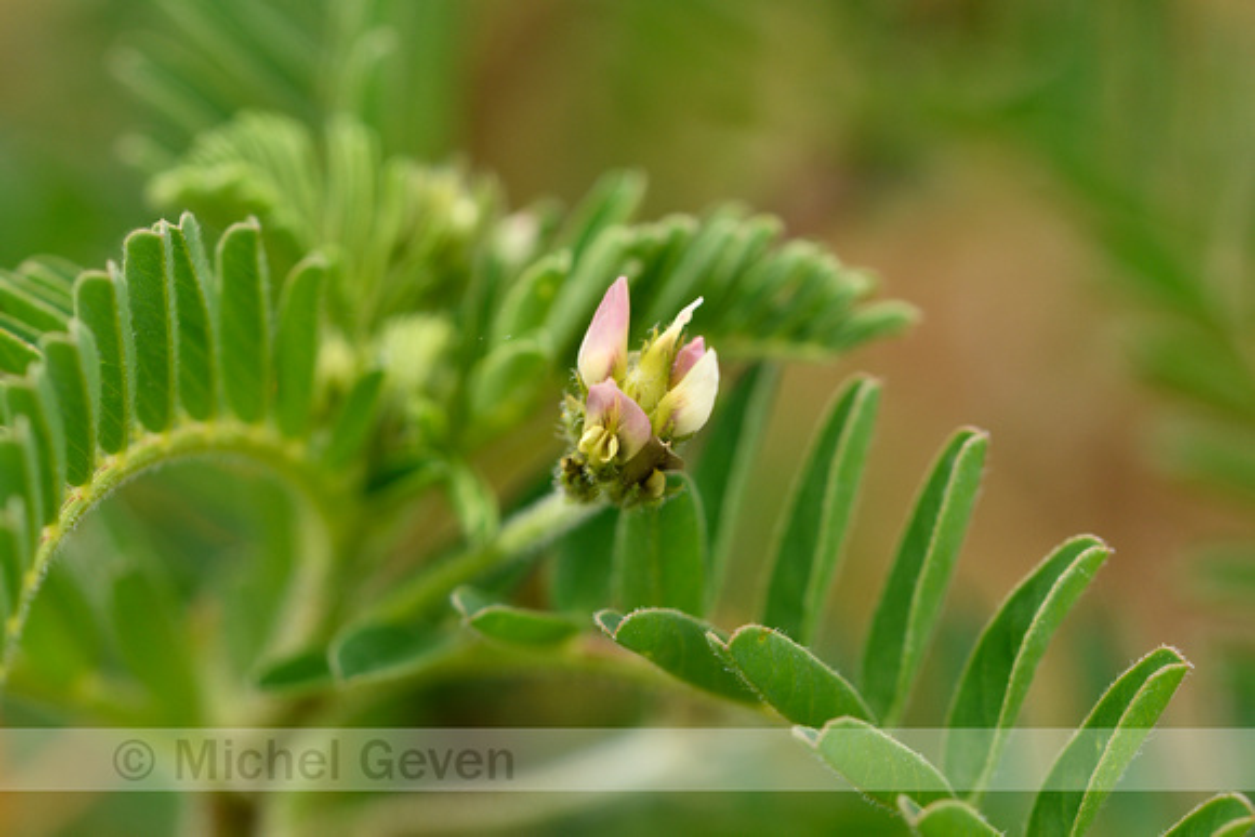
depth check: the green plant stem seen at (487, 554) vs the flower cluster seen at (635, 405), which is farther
the green plant stem
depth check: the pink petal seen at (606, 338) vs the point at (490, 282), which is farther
the point at (490, 282)
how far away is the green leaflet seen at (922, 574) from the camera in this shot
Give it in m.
approximately 0.112 meters
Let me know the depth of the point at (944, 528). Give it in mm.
approximately 111 millimeters
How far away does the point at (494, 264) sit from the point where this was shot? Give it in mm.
approximately 131 millimeters
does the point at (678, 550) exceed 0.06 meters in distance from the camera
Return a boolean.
true
